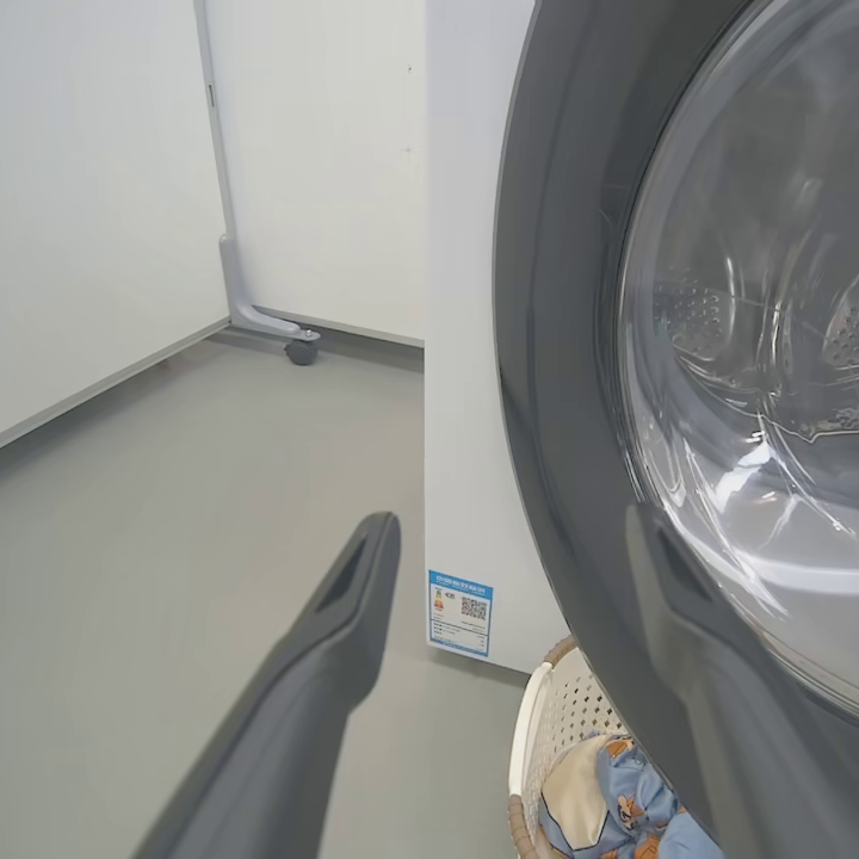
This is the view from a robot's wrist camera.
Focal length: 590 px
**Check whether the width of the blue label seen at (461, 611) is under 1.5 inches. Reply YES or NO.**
NO.

